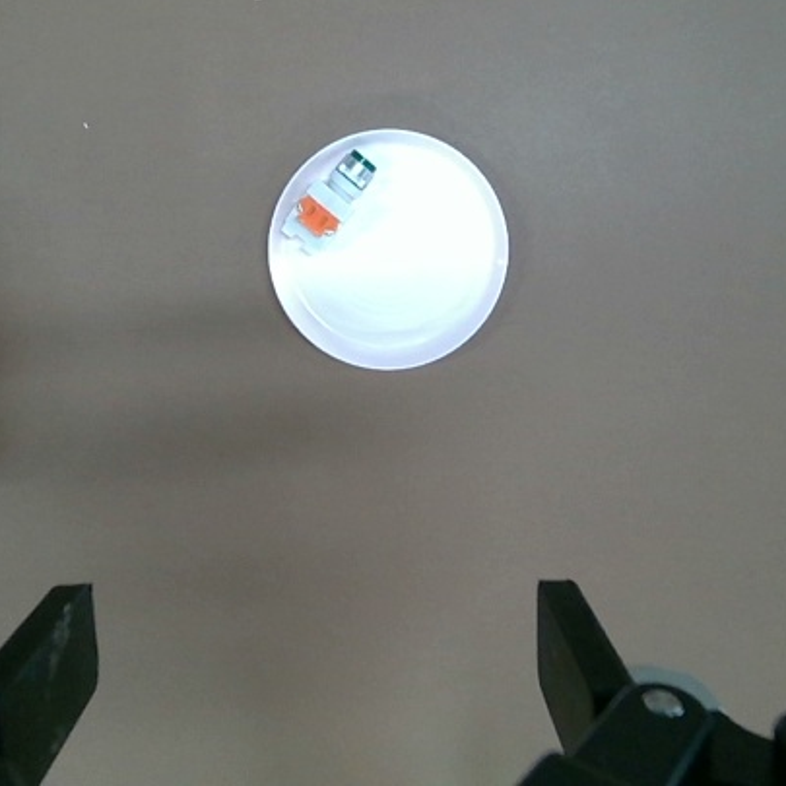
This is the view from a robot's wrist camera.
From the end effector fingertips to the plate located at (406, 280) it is 44.4 centimetres.
